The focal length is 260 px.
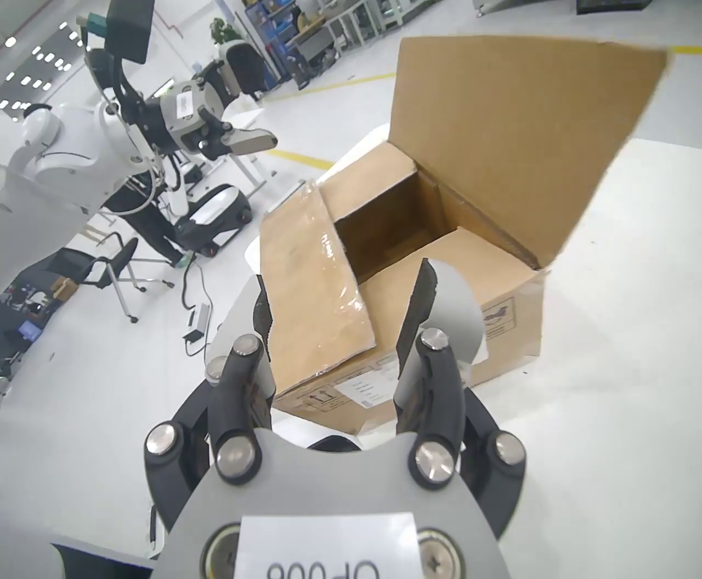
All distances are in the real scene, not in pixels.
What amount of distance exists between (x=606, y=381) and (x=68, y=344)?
171.17 inches

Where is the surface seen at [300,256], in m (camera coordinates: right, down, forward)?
(-0.045, -0.032, 0.304)

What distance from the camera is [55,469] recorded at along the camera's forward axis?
1711mm

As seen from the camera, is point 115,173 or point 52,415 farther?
point 52,415

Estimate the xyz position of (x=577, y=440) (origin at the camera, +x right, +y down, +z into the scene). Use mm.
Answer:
(217, 139, 217)

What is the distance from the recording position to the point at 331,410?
25.4 cm

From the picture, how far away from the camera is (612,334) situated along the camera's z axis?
0.796 ft

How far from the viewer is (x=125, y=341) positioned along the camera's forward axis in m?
2.22

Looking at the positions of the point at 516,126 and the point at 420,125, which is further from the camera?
the point at 420,125

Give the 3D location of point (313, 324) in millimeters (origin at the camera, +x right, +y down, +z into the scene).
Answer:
(-23, 36, 238)

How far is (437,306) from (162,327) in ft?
8.07

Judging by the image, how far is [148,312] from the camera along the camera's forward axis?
2.32m

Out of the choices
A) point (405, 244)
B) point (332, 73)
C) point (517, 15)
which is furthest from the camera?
point (332, 73)

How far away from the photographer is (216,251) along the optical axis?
2289 millimetres

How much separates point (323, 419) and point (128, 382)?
7.345 feet

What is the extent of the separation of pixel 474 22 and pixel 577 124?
3.62 metres

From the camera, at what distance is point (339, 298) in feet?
0.78

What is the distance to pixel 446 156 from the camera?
0.24 m

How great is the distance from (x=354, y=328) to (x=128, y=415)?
2123mm

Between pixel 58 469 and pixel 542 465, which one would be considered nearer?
pixel 542 465

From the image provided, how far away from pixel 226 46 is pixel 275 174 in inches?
101.66

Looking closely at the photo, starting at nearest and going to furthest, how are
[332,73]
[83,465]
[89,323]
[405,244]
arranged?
[405,244]
[83,465]
[89,323]
[332,73]

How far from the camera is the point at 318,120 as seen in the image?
2.97m
